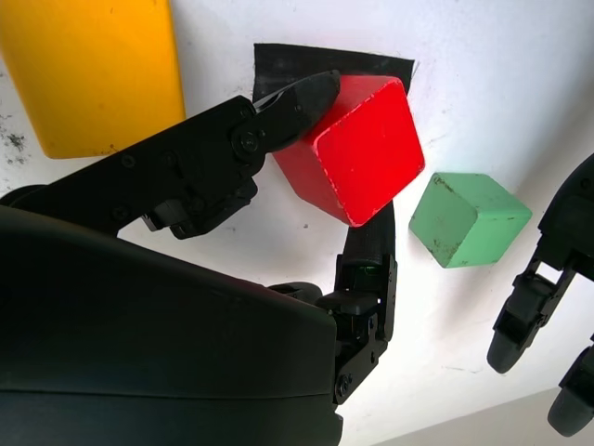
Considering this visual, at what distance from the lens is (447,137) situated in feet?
0.767

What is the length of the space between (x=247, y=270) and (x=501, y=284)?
11.54 inches

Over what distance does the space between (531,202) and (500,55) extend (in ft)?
0.503

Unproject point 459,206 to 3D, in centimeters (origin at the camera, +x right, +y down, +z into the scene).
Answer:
(9.7, -1.1, 22.8)

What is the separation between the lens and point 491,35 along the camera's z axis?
0.644 ft

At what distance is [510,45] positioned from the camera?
0.205m

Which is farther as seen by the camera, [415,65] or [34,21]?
[415,65]

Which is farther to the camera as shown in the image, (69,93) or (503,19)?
(503,19)

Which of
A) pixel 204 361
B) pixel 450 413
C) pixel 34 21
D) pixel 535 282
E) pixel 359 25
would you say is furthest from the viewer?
pixel 450 413

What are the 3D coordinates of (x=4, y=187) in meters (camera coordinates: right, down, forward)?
(-0.138, -0.017, 0.165)

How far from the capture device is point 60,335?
47 millimetres

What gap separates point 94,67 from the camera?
0.106 metres

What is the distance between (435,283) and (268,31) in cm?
27.5

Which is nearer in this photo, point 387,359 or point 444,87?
point 444,87

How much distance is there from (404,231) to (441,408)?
0.506 metres

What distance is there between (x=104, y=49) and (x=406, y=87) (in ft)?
0.492

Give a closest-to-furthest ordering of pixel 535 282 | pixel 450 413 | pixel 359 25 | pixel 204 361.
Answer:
1. pixel 204 361
2. pixel 359 25
3. pixel 535 282
4. pixel 450 413

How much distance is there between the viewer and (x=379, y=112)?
134 millimetres

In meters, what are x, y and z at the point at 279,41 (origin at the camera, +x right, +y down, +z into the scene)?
(-0.011, -0.082, 0.163)

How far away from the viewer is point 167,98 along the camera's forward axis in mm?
118

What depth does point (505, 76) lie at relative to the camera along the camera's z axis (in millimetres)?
217

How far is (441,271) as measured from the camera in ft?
1.105

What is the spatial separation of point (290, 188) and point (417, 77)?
94 mm
